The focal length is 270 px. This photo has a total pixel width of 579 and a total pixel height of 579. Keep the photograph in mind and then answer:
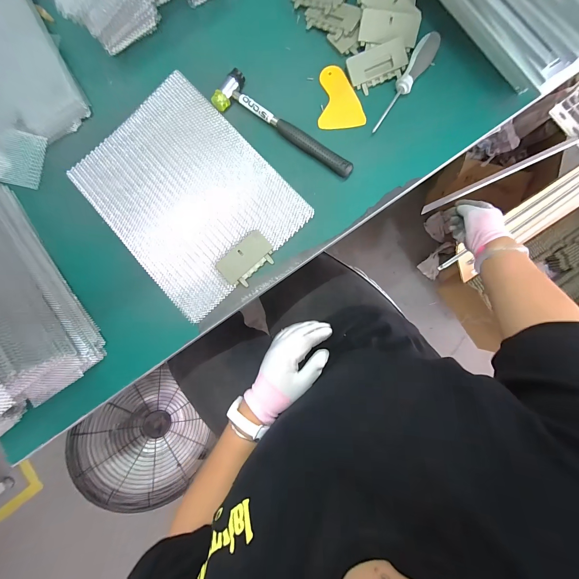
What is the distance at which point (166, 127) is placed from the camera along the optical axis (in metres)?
0.44

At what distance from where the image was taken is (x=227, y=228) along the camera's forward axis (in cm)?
41.7

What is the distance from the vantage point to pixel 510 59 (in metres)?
0.34

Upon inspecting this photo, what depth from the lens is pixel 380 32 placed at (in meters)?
0.40

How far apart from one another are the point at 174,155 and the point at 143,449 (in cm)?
83.3

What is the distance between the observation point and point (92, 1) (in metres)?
0.34

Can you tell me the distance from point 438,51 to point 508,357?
44.8 cm

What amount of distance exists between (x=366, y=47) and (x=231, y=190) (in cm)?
29.7

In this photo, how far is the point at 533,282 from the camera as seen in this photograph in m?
0.39

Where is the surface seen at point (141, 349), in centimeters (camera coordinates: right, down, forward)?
(-32.7, 13.4, 59.9)

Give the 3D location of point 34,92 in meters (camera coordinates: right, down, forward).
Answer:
(-0.442, -0.342, 0.469)

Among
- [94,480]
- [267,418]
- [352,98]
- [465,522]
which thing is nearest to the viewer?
[465,522]

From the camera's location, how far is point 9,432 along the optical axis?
0.41 meters

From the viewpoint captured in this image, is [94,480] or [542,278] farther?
[94,480]

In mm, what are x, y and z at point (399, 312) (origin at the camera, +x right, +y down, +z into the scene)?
(224, 47, 555)

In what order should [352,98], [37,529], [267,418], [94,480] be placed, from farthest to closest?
[37,529] > [94,480] > [352,98] > [267,418]

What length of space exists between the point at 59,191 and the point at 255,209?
33.2 cm

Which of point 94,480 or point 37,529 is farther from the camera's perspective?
point 37,529

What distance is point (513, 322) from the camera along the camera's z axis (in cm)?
39.6

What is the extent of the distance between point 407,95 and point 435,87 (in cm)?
4.6

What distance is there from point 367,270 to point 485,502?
967mm

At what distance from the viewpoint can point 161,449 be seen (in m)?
0.84

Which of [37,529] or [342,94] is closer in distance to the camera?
[342,94]
